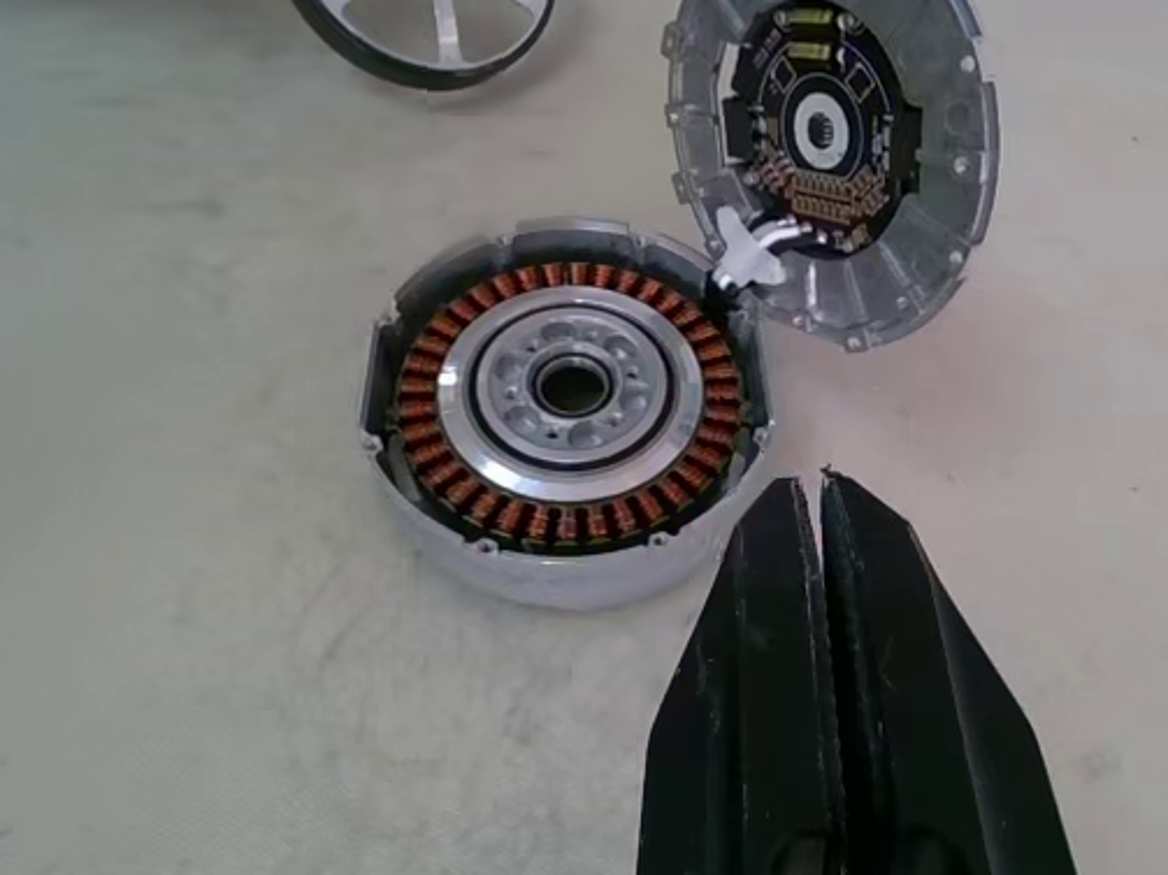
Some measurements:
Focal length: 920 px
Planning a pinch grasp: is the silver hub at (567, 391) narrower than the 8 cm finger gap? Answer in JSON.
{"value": true}
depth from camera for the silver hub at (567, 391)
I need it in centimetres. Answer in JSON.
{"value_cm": 20.5}
